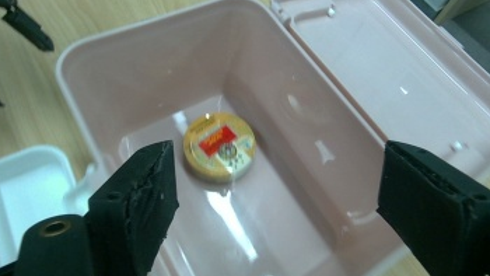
> Could you tell me the width of the round gold candy tin located at x=220, y=142 (inches)? Just the number.
3
> Quick one: depth of the round gold candy tin located at x=220, y=142 (inches)? Just the number.
12
